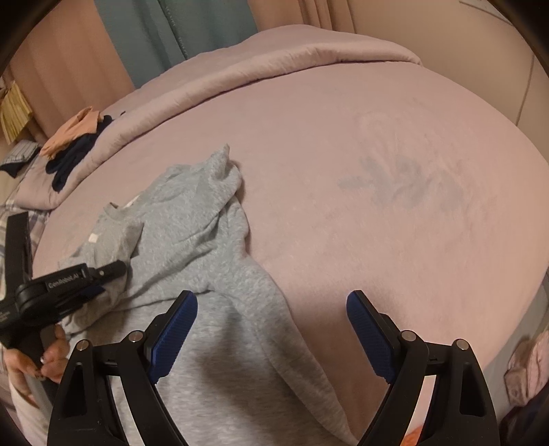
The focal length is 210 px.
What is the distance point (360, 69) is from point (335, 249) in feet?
1.858

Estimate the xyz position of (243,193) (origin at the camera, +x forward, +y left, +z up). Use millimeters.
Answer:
(242, 36, 50)

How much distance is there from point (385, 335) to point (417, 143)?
0.905 feet

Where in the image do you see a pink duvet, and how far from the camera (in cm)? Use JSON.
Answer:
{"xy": [275, 65], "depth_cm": 44.4}

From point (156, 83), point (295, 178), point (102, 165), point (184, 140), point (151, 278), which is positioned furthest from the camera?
point (156, 83)

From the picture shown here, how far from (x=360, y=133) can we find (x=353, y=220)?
6.14 inches

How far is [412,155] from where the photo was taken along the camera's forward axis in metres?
0.214

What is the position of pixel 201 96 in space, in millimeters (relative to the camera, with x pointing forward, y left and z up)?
(462, 199, 383)

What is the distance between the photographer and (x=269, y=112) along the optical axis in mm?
348

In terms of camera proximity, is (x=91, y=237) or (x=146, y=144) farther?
(x=146, y=144)

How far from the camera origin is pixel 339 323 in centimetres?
14.3

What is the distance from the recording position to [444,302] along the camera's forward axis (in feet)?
0.409

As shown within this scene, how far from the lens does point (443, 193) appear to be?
175 mm

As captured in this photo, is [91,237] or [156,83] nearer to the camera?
[91,237]

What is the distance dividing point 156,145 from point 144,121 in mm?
163

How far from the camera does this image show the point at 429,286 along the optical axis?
13.6cm

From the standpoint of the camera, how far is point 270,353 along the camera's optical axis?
0.132 m

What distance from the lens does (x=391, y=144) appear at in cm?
23.2
